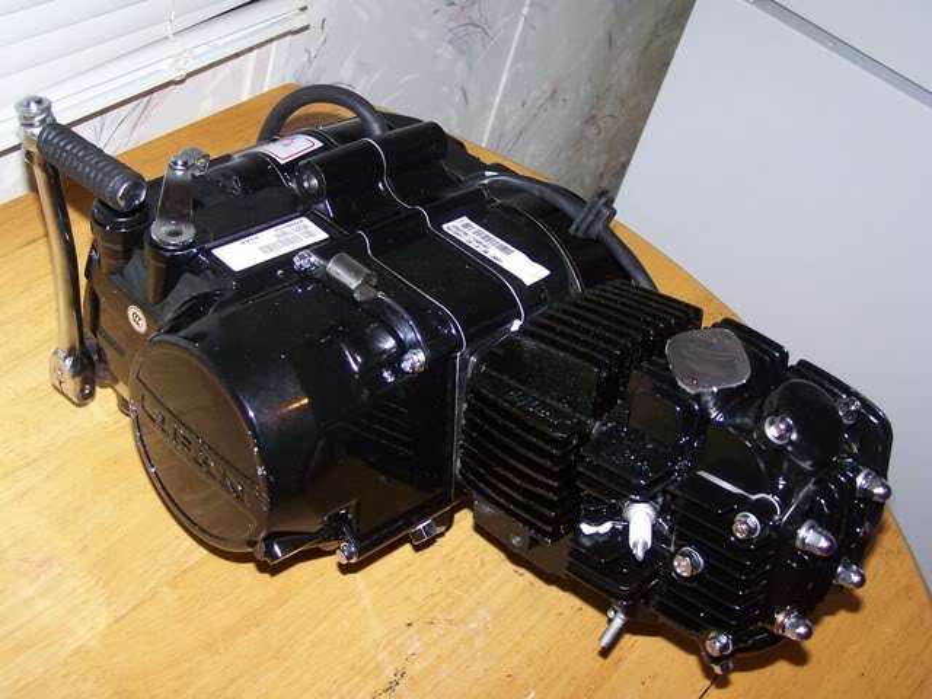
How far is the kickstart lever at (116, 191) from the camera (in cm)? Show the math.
Endpoints: (46, 97), (86, 403)
Physical span ≈ 17.0 cm
Span in the image = √((86 − 46)² + (403 − 97)²) = 309 px
Focal length ≈ 1370 px
Distance from the camera = focal length × physical span / span in the image = 1370 × 17.0 / 309 = 75.4 cm
